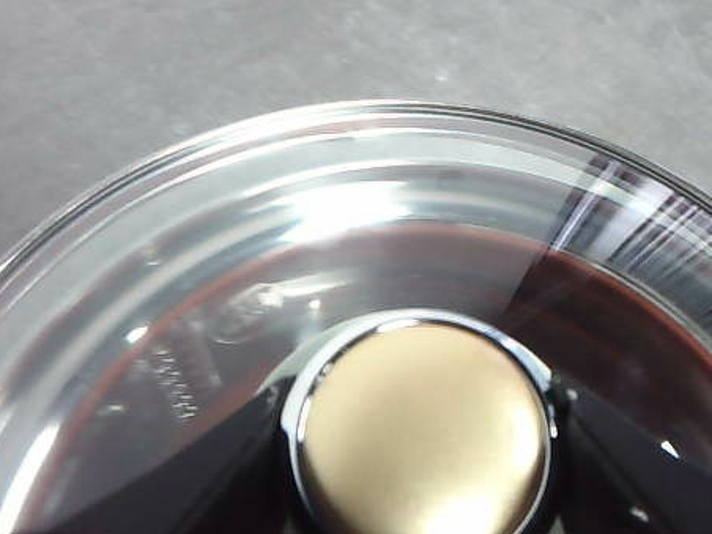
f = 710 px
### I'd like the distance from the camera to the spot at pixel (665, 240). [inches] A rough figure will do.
7 in

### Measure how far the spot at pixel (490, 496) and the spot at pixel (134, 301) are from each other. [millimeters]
112 mm

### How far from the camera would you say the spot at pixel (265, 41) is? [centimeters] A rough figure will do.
49 cm

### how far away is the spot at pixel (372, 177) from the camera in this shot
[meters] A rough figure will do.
0.19 m

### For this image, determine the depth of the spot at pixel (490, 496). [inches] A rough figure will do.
4 in

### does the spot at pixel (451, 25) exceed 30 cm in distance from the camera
yes

